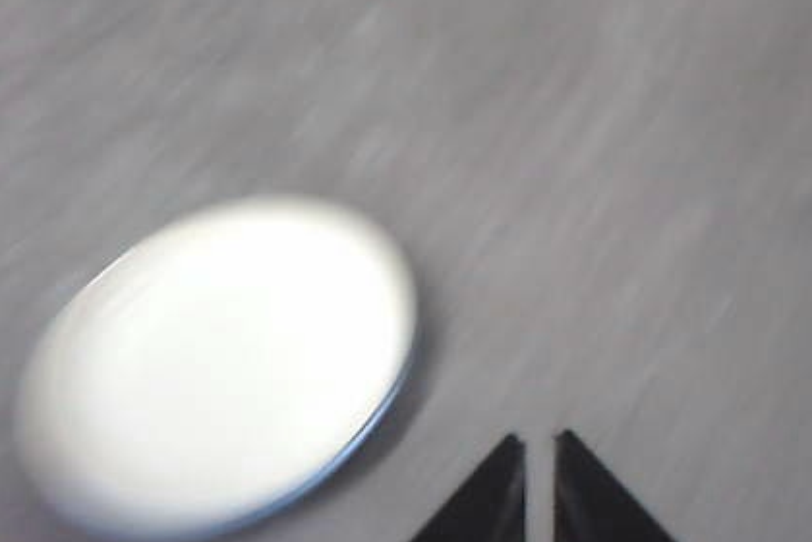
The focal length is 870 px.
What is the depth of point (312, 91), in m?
0.715
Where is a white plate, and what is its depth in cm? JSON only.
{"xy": [221, 364], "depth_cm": 51.3}
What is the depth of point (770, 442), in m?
0.476
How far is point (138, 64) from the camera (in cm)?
74.7
